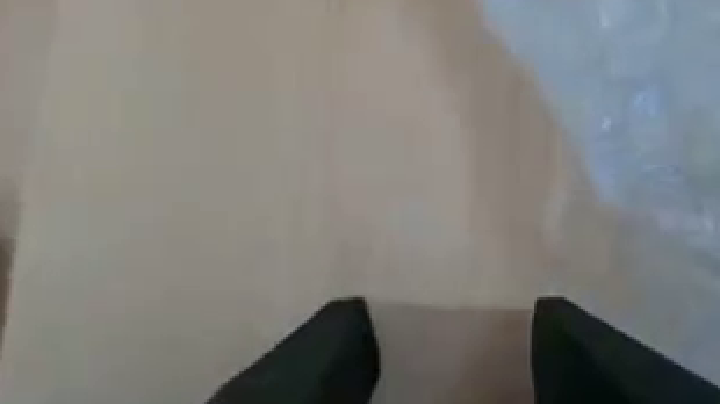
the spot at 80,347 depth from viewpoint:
0.10 m
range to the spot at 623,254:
0.11 m
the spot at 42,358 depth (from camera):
0.10 m
